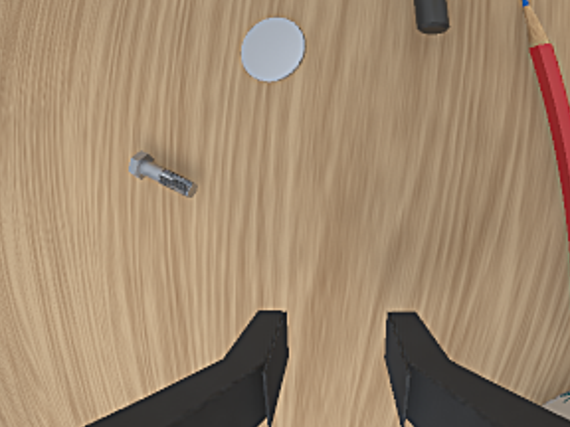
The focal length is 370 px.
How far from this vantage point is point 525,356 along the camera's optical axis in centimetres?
10.2

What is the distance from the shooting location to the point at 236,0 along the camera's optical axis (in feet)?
0.386

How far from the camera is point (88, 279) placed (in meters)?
0.169

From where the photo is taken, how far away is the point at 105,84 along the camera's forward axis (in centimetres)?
14.4

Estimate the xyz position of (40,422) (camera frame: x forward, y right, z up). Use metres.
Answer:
(0.245, -0.226, -0.176)

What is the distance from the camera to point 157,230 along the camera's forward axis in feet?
0.479

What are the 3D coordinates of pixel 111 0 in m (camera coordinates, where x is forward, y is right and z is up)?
(0.138, -0.081, 0.096)

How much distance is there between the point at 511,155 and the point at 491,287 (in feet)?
0.141

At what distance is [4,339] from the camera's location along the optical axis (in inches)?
9.14

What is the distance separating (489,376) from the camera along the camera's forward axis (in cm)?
10.8

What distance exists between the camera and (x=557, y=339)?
0.097 m
